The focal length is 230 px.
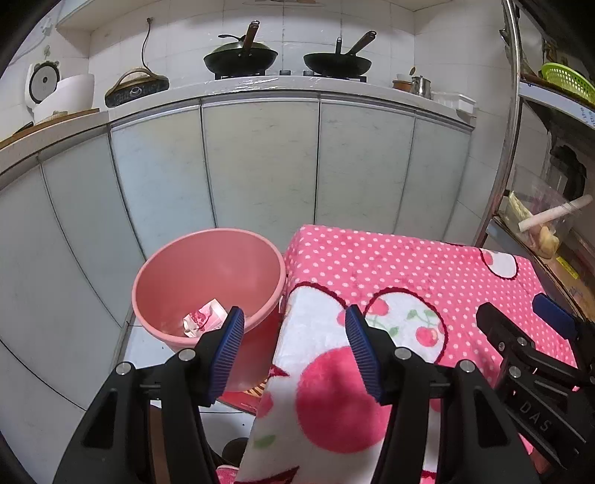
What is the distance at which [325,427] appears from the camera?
15.2 centimetres

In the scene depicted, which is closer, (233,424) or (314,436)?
(314,436)

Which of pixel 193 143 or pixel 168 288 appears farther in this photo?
pixel 193 143

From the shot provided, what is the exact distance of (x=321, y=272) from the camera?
0.303 m

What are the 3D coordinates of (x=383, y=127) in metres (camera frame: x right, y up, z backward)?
(0.326, 0.467, -0.720)

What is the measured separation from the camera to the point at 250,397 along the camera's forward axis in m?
0.364

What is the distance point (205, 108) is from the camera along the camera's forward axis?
1.959ft

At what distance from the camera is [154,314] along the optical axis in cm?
29.2

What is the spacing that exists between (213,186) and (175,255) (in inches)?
19.31

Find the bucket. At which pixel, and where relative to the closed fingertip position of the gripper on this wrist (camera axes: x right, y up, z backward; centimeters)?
(207,275), offset (-16.5, -0.8, -27.9)

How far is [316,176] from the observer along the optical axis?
815mm

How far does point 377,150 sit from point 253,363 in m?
0.814

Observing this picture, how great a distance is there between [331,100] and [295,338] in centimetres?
74.2

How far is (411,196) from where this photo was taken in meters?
0.922

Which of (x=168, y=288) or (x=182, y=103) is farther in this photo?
(x=182, y=103)

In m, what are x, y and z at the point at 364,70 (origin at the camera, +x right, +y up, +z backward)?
(0.315, 0.828, -0.766)

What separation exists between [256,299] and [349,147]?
0.634 m

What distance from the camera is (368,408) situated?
16.6cm
